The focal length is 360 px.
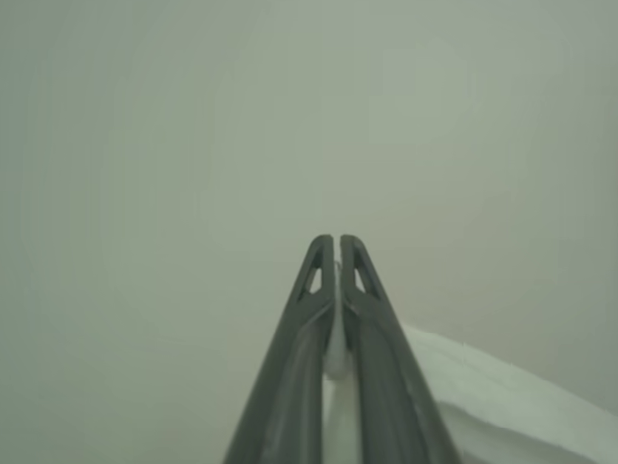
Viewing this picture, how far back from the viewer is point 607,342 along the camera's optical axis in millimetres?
556

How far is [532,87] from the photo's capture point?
568mm

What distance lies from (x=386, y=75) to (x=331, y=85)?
0.287 feet

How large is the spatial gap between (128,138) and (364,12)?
14.26 inches

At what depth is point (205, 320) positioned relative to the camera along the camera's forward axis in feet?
1.278

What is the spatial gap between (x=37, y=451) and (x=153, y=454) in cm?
7.1

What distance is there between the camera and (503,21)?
22.30 inches

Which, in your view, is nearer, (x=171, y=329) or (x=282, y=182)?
(x=171, y=329)

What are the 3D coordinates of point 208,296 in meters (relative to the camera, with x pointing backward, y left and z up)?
(-0.401, 0.111, -0.071)

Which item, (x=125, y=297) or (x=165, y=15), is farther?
(x=165, y=15)

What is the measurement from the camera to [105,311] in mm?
358

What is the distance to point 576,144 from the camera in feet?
1.914

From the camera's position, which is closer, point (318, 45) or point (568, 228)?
point (318, 45)

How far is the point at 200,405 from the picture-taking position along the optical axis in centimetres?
27.1

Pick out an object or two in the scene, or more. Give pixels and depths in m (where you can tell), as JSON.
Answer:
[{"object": "white portion", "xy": [513, 413]}, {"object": "plain pale wall", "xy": [69, 140], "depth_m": 0.376}]

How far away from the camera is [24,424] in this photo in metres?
0.226

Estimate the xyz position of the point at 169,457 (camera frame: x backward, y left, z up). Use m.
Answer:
(-0.250, 0.098, -0.160)

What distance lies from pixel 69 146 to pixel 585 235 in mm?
739
